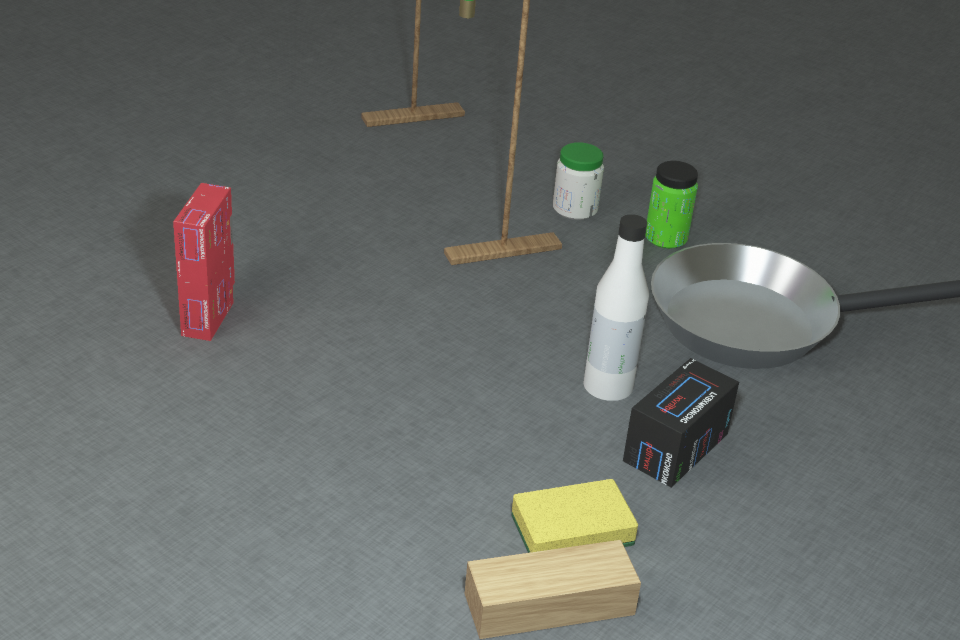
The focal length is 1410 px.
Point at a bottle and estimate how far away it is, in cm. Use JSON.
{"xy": [619, 316], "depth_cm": 159.6}
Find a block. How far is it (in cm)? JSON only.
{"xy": [551, 588], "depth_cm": 135.2}
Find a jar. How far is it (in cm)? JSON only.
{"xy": [671, 204], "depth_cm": 190.0}
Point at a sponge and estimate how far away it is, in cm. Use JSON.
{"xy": [573, 516], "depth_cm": 145.9}
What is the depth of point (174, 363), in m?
1.67
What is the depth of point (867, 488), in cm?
157.2
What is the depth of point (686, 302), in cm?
183.8
